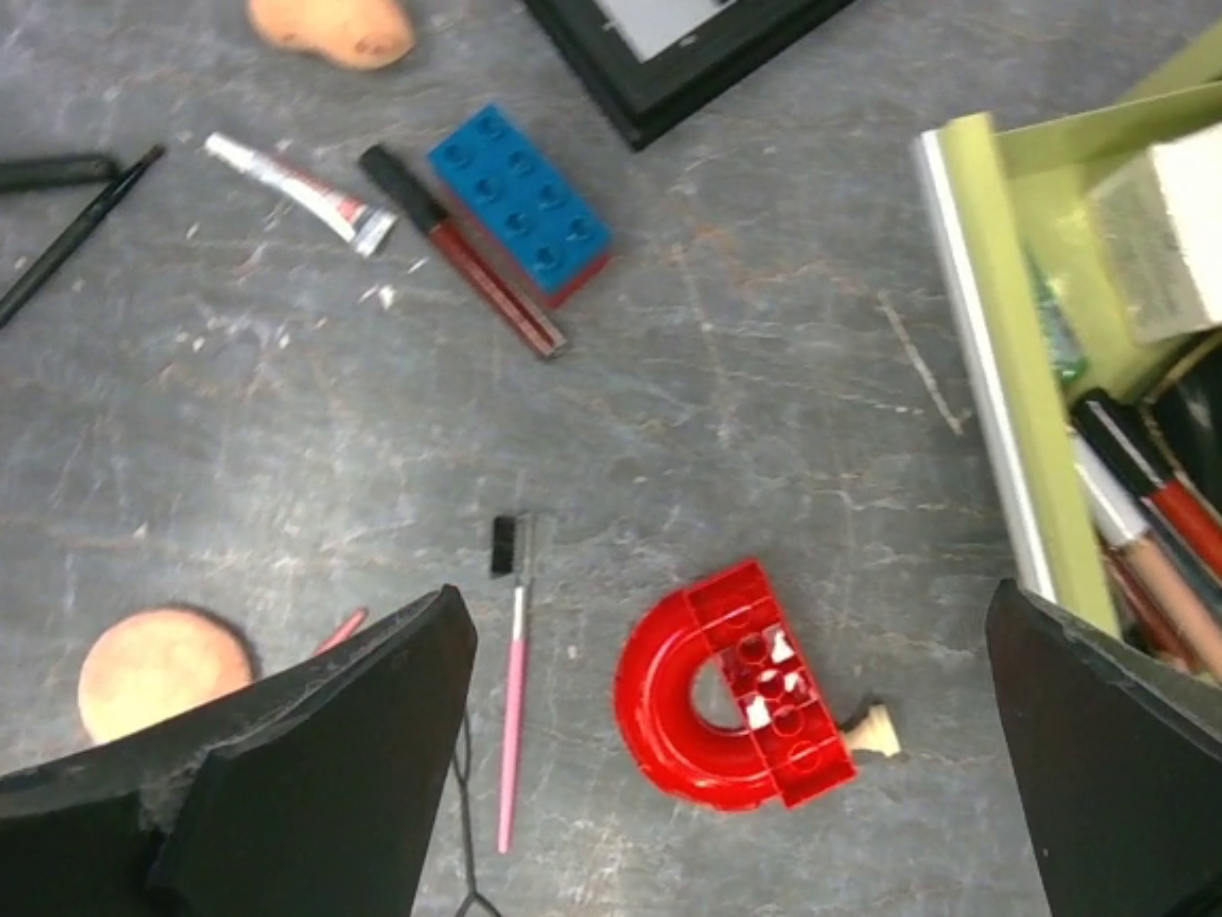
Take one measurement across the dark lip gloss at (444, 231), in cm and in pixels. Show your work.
Real span ≈ 10.4 cm
Endpoints: (367, 150), (558, 352)
Apparent span = √((558 - 367)² + (352 - 150)²) = 278 px
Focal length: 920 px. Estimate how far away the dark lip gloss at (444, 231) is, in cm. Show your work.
Distance = focal length · real span / apparent span = 920 · 10.4 / 278 = 34.4 cm
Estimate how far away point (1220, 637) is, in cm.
30.5
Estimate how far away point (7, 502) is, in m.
0.339
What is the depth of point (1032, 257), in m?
0.310
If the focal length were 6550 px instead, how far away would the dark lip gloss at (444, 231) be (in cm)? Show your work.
Distance = focal length · real span / apparent span = 6550 · 10.4 / 278 = 245.0 cm
